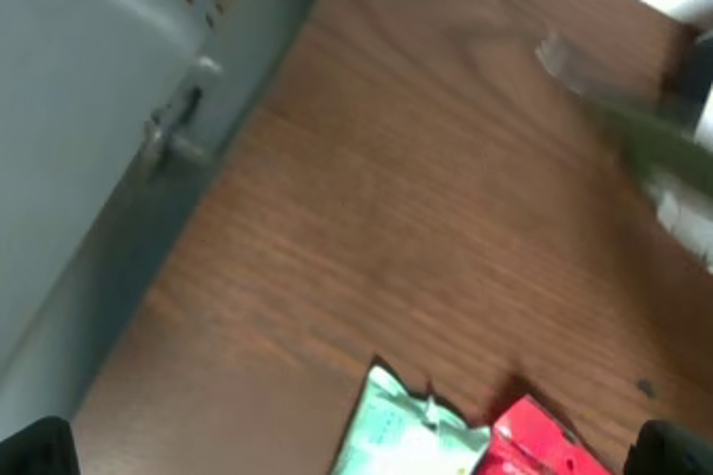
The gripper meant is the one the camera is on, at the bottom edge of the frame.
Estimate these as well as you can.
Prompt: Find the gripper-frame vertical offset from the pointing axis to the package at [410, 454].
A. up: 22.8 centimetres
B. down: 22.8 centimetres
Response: B

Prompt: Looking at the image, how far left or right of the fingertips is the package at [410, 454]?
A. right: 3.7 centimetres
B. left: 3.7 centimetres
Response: A

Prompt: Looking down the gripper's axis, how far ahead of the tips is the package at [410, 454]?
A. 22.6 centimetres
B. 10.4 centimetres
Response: A

